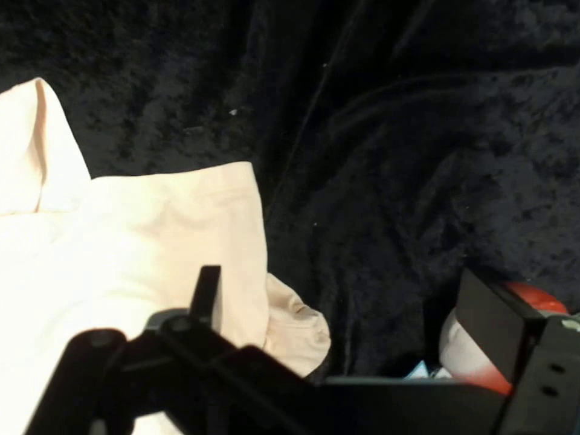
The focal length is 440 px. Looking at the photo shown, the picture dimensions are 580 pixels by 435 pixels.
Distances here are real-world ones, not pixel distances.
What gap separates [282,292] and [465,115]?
18.2cm

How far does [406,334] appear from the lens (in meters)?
0.333

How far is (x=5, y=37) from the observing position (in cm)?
27.6

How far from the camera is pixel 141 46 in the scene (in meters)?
0.289

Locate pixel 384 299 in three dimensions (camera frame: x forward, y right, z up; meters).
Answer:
(0.329, 0.069, -0.060)

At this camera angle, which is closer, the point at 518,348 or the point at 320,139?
the point at 518,348

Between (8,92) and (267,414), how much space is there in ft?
0.959

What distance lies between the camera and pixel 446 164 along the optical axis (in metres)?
0.327

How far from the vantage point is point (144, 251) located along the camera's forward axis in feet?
0.964

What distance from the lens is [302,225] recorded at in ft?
1.034

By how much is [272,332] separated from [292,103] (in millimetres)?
159

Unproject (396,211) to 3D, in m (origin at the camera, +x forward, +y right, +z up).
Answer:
(0.325, 0.076, 0.004)

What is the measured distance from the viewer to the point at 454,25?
0.319m

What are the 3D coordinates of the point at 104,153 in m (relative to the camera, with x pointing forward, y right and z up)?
(0.291, -0.125, 0.043)

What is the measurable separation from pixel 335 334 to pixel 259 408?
0.834ft

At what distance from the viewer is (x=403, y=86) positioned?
31.7cm

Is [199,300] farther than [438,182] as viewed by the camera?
No

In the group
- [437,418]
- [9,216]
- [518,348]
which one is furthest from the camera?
[9,216]

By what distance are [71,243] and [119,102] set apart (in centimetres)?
9.9

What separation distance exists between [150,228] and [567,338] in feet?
0.801

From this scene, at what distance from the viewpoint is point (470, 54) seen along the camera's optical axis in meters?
0.323

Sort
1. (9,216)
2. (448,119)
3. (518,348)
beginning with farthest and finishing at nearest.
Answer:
(448,119)
(9,216)
(518,348)
